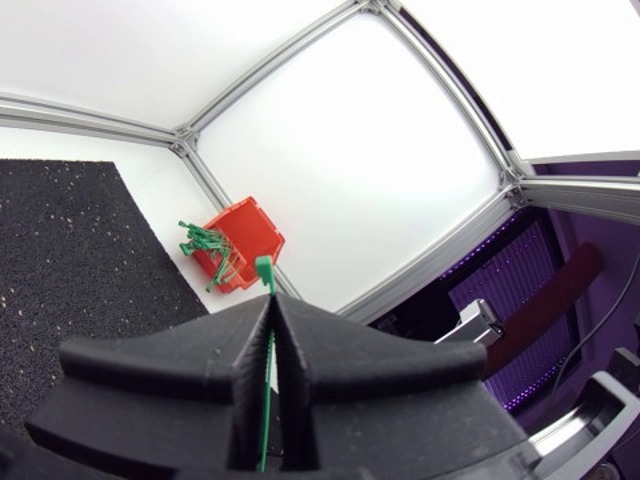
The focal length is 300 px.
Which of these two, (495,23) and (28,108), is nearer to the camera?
(28,108)

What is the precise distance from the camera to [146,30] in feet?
1.207

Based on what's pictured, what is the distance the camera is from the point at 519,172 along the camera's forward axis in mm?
732

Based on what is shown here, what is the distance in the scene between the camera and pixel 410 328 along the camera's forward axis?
2.114m

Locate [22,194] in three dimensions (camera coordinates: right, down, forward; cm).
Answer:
(-36.5, -5.0, 23.4)

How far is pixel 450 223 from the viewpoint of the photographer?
828 mm

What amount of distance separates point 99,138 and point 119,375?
640mm

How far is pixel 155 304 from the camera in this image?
1.253 feet

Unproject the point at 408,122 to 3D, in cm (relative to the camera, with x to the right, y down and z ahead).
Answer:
(25.9, -32.3, 78.1)

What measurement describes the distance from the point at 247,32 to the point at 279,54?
0.540ft

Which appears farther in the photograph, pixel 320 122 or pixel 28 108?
pixel 320 122

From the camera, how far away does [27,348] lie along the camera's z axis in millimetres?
168

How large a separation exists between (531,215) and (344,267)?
8.176 feet

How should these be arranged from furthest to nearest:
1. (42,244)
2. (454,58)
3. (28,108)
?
(454,58)
(28,108)
(42,244)

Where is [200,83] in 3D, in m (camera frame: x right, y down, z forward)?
(-0.294, -0.400, 0.651)

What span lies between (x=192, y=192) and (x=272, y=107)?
33.3 cm

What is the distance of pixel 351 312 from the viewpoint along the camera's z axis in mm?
852

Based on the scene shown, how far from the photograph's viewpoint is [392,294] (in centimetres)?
83.3

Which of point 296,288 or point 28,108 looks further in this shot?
point 296,288

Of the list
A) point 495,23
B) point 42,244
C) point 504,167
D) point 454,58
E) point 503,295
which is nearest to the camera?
point 42,244

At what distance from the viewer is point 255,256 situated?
746 mm

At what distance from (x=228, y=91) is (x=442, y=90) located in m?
0.624

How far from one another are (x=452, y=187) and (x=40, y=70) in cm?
98.5
